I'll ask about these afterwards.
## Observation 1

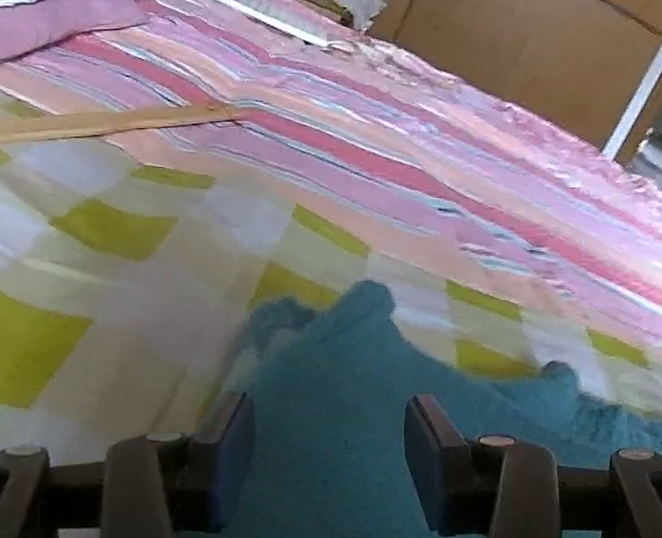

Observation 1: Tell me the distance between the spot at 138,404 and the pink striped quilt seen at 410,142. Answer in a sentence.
Taking depth into account, the spot at 138,404 and the pink striped quilt seen at 410,142 are 0.493 m apart.

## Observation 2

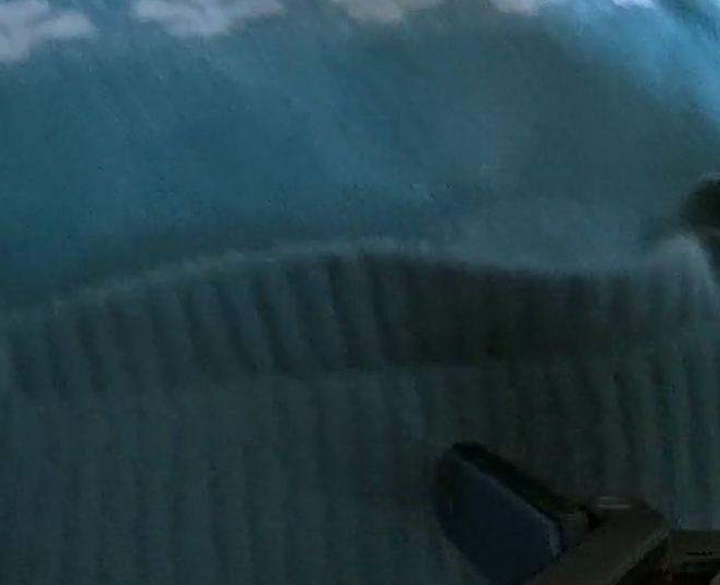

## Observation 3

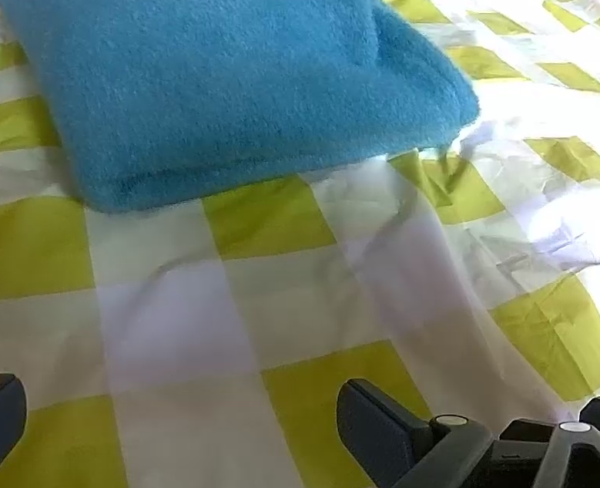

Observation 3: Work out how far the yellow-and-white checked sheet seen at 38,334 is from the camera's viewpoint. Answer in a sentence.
Relative to the camera, the yellow-and-white checked sheet seen at 38,334 sits at a depth of 0.210 m.

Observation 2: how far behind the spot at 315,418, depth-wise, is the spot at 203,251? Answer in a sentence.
Depth-wise, the spot at 203,251 exceeds the spot at 315,418 by 0.058 m.

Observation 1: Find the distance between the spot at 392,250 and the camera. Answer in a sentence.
The camera sees the spot at 392,250 at a depth of 0.440 m.

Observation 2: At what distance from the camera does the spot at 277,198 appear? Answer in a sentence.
From the lens, the spot at 277,198 is about 0.229 m away.

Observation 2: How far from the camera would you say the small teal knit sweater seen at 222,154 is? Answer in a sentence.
The small teal knit sweater seen at 222,154 is at a depth of 0.234 m.

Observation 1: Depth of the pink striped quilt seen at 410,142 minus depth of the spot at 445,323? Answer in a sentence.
The distance from the camera to the pink striped quilt seen at 410,142 minus the distance to the spot at 445,323 comes out to 0.281 m.

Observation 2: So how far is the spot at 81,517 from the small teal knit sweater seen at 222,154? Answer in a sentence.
Measured point to point, the spot at 81,517 and the small teal knit sweater seen at 222,154 are 0.127 m apart.

